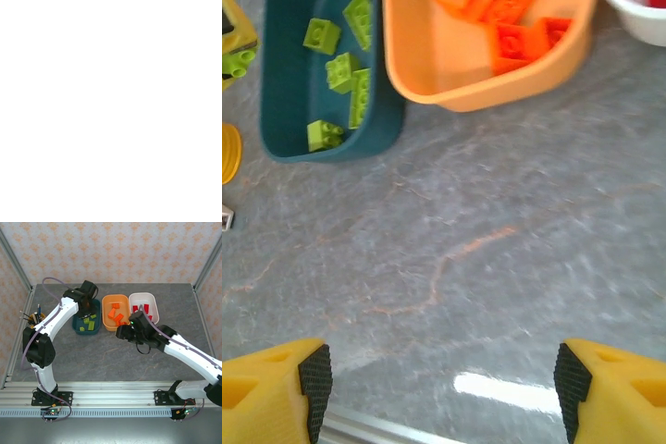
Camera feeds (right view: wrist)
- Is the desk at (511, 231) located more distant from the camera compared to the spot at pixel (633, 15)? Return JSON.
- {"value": true}
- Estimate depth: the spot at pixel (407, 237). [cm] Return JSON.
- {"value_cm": 36.4}
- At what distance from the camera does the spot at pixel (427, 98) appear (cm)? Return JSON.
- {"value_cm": 28.1}
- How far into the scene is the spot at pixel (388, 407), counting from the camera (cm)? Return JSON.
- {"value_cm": 36.6}
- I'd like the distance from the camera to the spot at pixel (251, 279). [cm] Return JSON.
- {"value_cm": 49.2}
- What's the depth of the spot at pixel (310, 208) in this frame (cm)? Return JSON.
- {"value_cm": 43.9}
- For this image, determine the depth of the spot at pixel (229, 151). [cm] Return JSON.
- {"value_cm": 50.5}
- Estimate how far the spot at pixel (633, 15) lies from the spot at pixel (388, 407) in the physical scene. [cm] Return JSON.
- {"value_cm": 38.6}
